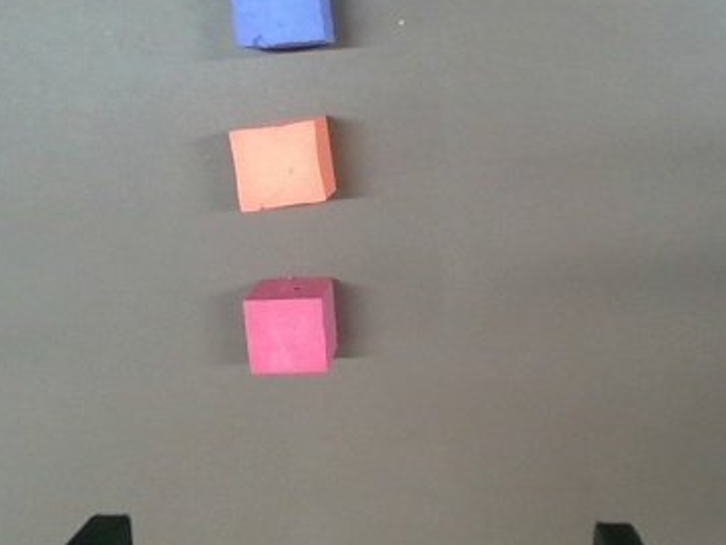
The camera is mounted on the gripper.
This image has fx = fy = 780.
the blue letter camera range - not in this picture
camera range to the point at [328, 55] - 23.5 inches
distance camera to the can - not in frame
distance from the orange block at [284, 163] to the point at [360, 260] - 4.5 inches
